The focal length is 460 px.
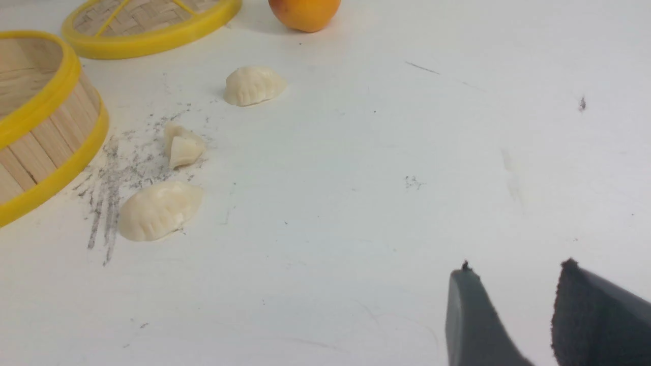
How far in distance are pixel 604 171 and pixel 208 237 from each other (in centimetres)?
23.7

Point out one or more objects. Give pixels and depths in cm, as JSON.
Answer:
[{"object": "dumplings", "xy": [158, 210], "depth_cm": 29.7}]

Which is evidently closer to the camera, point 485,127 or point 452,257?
point 452,257

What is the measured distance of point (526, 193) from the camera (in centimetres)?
26.6

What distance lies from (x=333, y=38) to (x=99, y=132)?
216mm

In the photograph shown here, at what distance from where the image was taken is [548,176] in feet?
0.895

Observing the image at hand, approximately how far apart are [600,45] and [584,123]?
98 millimetres

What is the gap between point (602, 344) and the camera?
9.8cm

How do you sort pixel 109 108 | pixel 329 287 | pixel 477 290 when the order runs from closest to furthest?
pixel 477 290
pixel 329 287
pixel 109 108

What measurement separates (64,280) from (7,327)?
3.7 cm

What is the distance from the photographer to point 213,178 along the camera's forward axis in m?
0.317

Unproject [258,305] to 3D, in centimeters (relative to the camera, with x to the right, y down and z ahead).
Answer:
(-3.6, 6.1, 24.2)

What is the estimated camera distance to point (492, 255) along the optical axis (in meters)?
0.241

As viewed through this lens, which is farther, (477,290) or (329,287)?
(329,287)

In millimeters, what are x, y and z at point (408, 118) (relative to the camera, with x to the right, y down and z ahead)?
(59, -51, 330)

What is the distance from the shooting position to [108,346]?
23.9 cm

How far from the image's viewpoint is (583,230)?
0.799 ft

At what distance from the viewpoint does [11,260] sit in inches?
11.57
